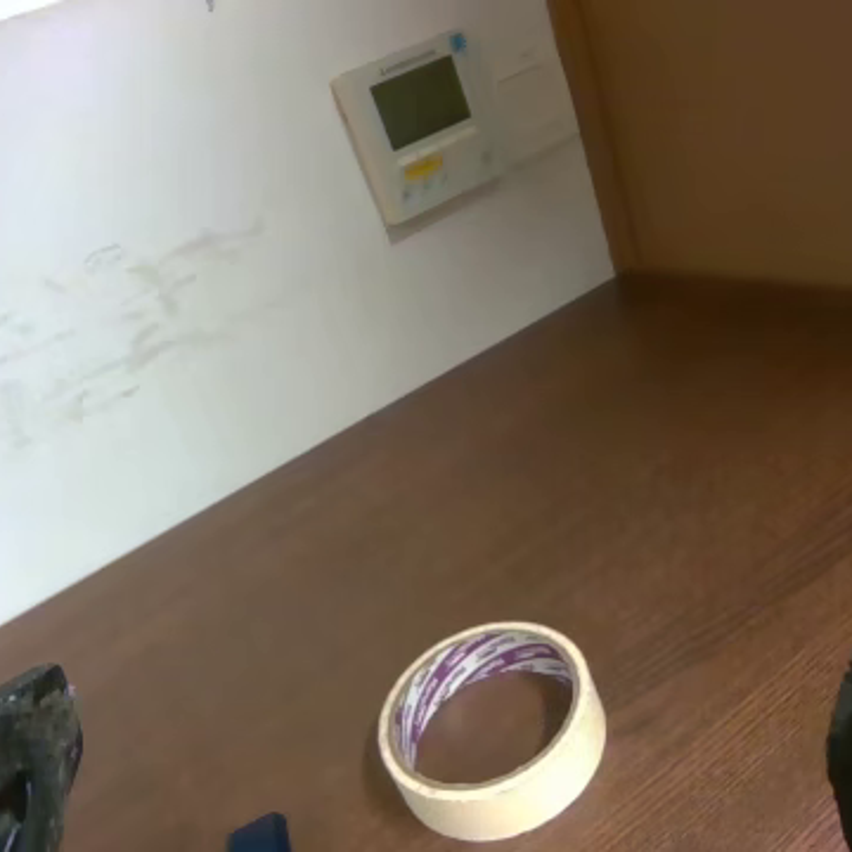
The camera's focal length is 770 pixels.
Sideways, where's the roll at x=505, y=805 compared to the fingertips (cm)?
=> right 1.7
What advance is still needed to bring the fingertips level with the roll (cm)? Just the number.
=> 12.0
What vertical offset, in the gripper frame, lies between the roll and the gripper's approach axis (cm)?
=> down 16.7
